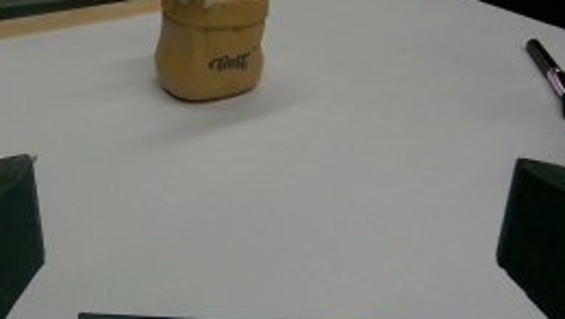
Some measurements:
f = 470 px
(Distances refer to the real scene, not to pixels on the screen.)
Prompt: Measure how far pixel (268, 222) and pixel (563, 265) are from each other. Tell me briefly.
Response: The estimated distance from pixel (563, 265) to pixel (268, 222) is 7.4 in.

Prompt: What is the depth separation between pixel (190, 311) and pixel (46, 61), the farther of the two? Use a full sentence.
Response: Relative to the camera, pixel (46, 61) is deeper than pixel (190, 311) by 6.5 in.

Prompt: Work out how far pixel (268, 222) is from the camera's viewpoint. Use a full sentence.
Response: From where the picture was taken, pixel (268, 222) is about 10.2 in away.

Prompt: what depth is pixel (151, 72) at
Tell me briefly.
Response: Pixel (151, 72) has a depth from the camera of 15.0 in.

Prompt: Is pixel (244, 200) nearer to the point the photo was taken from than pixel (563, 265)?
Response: No.

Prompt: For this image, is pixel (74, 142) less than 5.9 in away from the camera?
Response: No.

